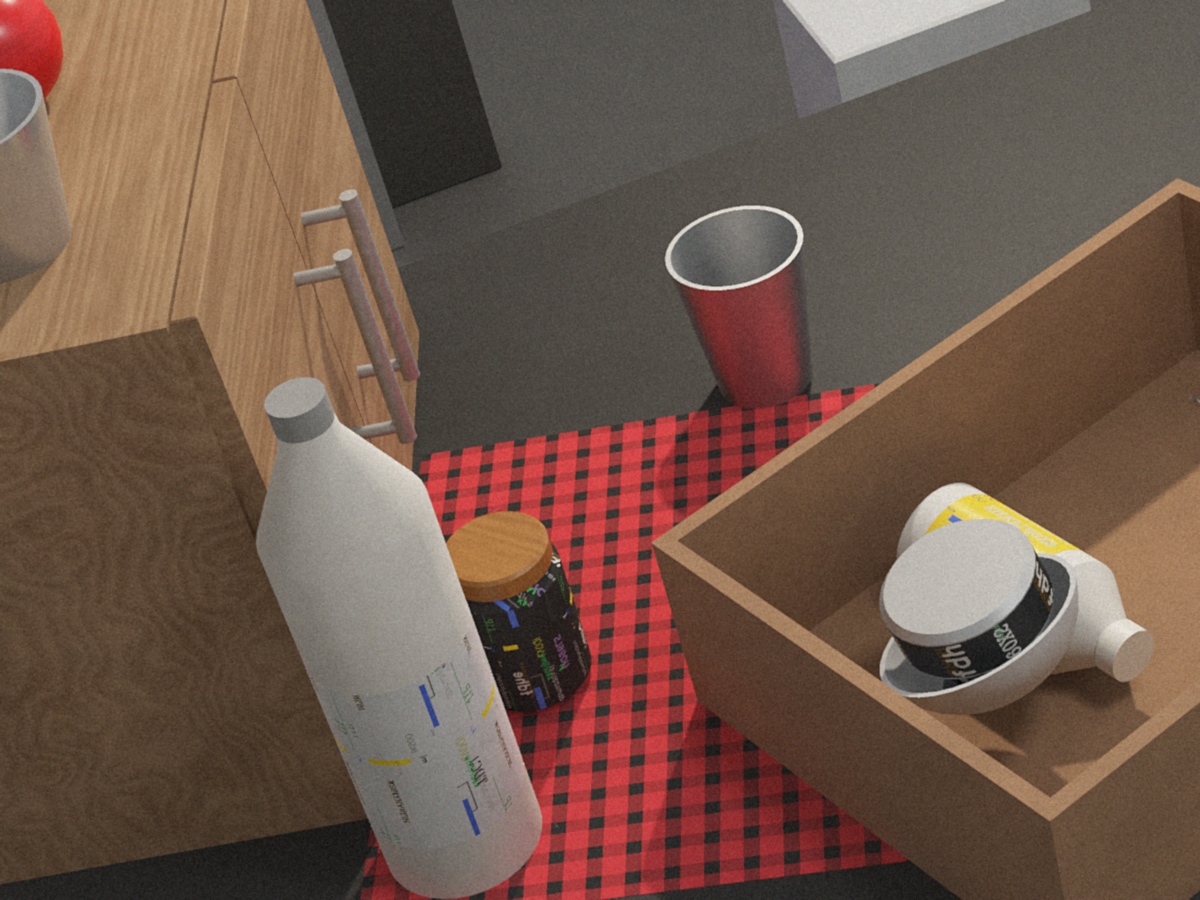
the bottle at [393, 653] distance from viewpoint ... 4.3 feet
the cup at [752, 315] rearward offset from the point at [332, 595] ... 1.1 feet
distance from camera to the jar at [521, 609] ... 4.8 feet
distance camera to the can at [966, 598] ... 4.4 feet
